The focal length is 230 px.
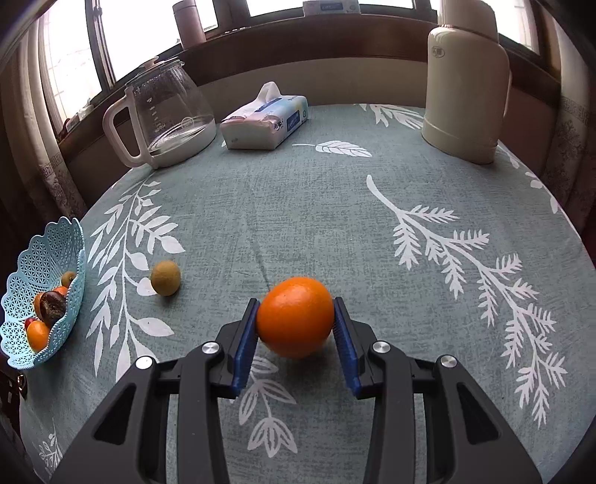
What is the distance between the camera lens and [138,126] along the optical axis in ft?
0.936

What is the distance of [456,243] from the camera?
150 millimetres

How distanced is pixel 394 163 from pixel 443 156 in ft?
0.274

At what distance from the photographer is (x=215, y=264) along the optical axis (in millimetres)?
179

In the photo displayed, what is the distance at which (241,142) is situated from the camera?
310mm

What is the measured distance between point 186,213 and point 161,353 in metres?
0.150

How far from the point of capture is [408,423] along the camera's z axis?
0.041 meters

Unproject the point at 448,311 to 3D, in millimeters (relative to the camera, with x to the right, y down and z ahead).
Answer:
(98, 42, 119)

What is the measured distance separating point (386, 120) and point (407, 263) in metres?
0.291

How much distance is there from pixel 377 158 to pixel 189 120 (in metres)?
0.314

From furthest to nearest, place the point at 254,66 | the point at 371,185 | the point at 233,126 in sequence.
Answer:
the point at 254,66 > the point at 233,126 > the point at 371,185

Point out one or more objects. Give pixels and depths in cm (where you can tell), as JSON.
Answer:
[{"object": "loose kiwi", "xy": [166, 277], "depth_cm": 15.4}, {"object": "tissue pack", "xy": [265, 123], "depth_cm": 27.2}, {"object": "cream thermos", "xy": [466, 89]}, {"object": "round table", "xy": [335, 209], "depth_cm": 19.5}, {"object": "glass kettle", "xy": [168, 112]}, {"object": "basket", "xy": [45, 283]}]

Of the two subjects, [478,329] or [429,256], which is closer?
[478,329]

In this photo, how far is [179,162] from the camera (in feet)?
1.159

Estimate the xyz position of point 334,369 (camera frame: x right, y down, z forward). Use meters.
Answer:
(0.022, 0.069, 0.114)

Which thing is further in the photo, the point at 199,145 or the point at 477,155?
the point at 199,145

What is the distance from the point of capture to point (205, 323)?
0.478ft

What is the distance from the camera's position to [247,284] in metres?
0.162
